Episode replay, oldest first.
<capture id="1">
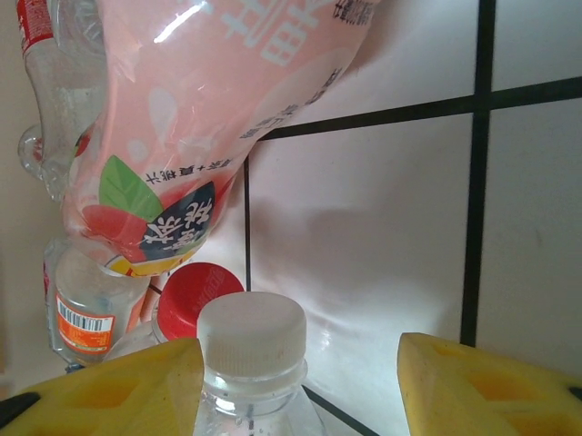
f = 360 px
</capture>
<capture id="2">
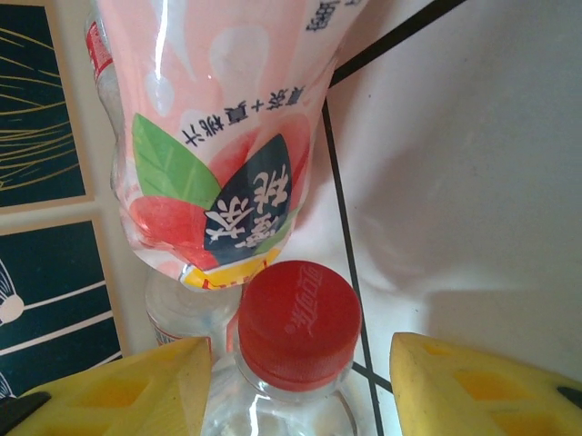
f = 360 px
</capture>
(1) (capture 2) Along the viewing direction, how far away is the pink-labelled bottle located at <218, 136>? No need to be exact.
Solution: 7 cm
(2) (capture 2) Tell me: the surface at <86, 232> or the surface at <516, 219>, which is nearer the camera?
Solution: the surface at <516, 219>
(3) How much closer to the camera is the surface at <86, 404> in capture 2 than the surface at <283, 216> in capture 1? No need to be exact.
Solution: 8 cm
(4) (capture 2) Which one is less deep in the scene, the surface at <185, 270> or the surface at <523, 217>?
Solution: the surface at <523, 217>
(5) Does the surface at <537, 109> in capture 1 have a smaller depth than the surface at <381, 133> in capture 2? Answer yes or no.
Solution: yes
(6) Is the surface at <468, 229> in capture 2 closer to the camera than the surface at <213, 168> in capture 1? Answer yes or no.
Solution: yes
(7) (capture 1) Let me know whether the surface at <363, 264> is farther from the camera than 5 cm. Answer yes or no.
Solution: yes
